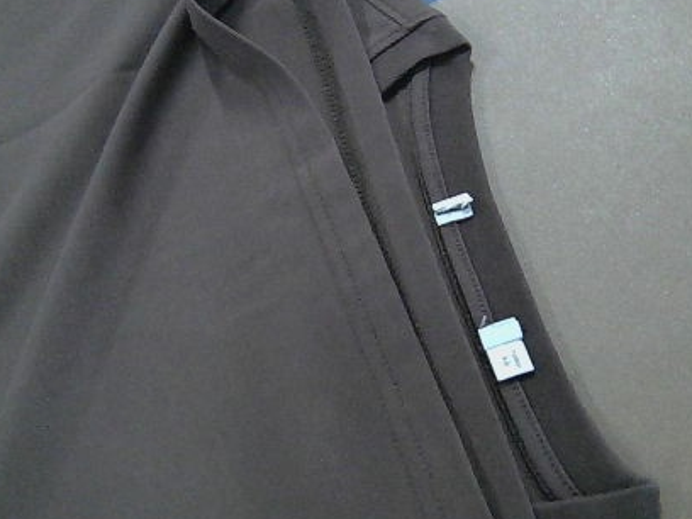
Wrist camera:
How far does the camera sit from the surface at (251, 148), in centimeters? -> 31.9
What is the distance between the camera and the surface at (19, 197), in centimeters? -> 35.4
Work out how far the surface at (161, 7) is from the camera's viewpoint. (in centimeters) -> 36.7
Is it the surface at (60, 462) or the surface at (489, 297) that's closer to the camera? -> surface at (489, 297)
